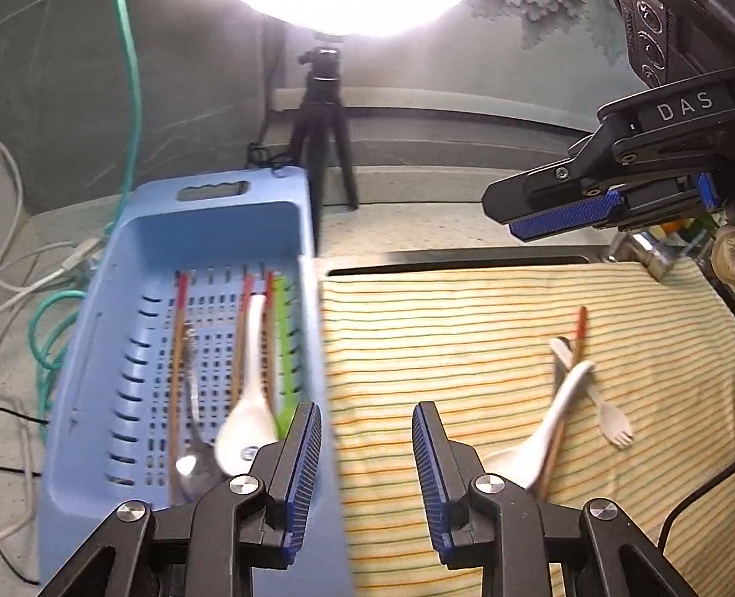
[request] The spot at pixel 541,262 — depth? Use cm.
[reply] 42.4 cm
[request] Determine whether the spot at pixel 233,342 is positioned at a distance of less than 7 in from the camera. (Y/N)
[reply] N
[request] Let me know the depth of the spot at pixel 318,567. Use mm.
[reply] 144 mm
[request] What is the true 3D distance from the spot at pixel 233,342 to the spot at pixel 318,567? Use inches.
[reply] 8.2 in
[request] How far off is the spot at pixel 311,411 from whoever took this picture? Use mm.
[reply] 115 mm
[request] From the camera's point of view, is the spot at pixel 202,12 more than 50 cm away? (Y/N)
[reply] N
